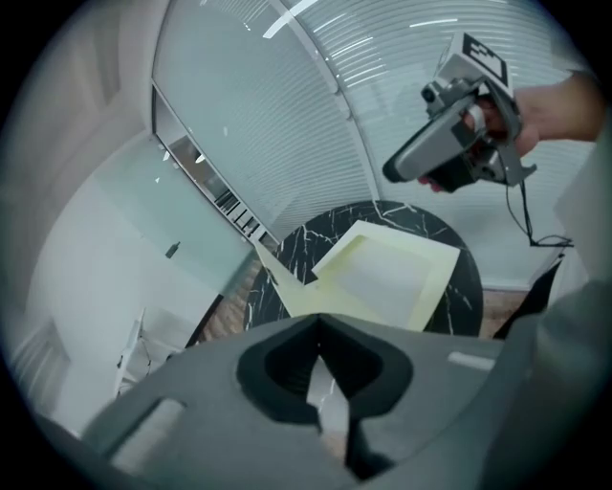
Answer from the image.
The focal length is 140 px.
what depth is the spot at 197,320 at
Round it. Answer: 163 centimetres
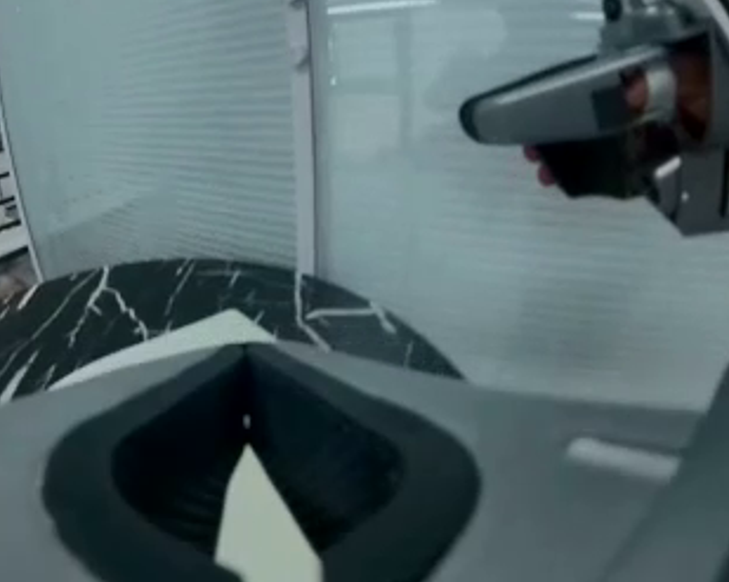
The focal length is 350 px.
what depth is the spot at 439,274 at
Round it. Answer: 61 centimetres
